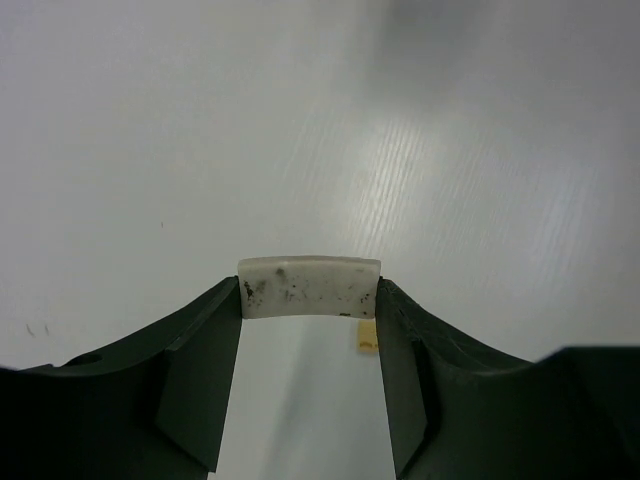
**Tell me the distance from the viewpoint to the white block at 310,285.**
Somewhere near 14.0 cm.

**Find the distance between point 371,404 and the camera.**
About 29.4 cm from the camera.

**Please report the distance between the lens and point 256,224.**
Depth: 32.5 cm.

**what depth is point 171,214 at**
That's 33.6 cm.

